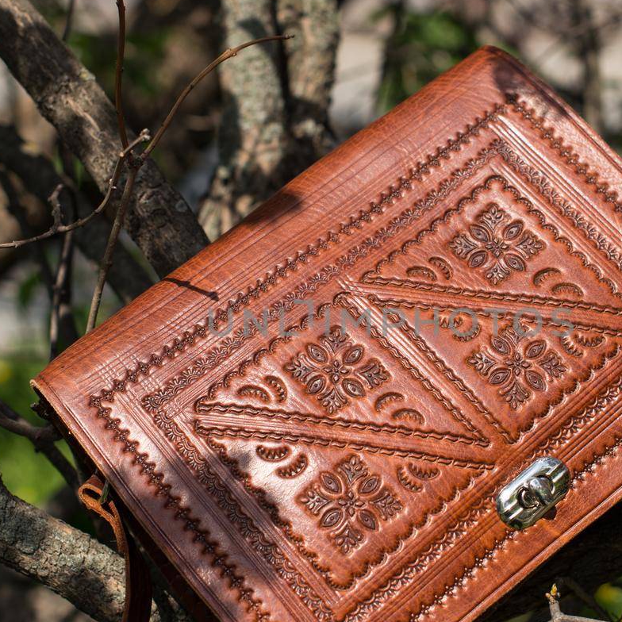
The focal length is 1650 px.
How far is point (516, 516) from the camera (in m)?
0.753
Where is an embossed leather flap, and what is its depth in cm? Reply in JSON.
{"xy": [396, 379], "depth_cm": 76.9}
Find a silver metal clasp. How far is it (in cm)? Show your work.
Pixel: (534, 493)
Endpoints: (502, 519), (566, 464)
Apparent span = sqrt((566 - 502)^2 + (519 - 464)^2) = 84 px
Real span: about 3.8 cm
Distance = focal length * real span / apparent span = 1650 * 3.8 / 84 = 74.6 cm
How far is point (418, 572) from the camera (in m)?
0.745
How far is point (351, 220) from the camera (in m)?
0.793
